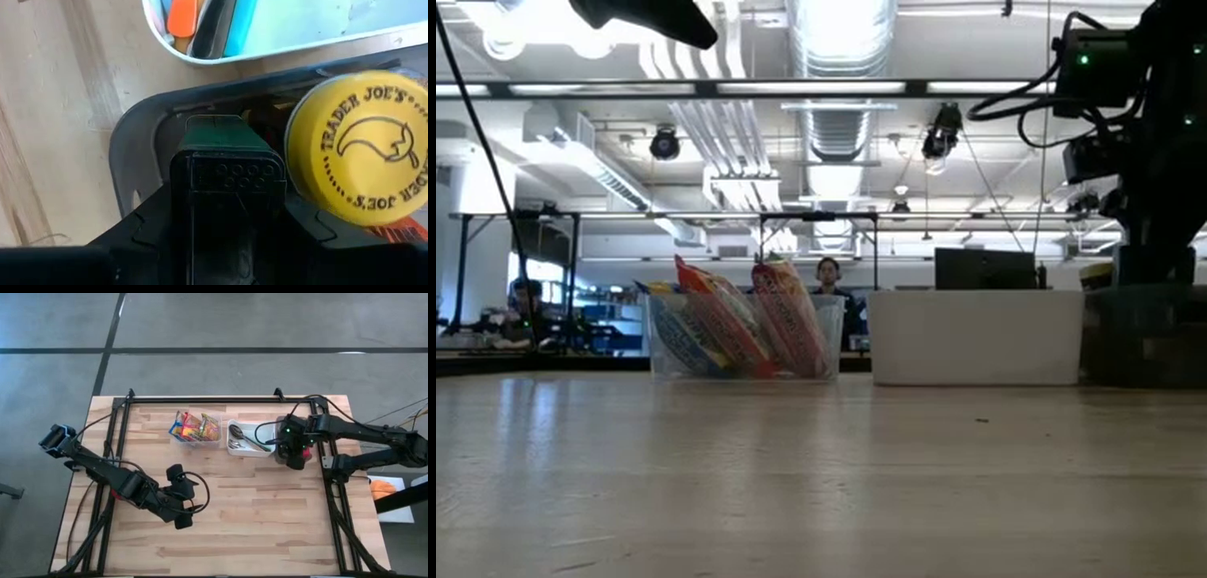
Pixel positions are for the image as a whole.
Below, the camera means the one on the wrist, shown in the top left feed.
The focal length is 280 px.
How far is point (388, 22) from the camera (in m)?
0.184
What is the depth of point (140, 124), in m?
0.184
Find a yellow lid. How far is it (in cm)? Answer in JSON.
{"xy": [369, 149], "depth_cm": 9.1}
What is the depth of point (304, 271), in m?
0.070
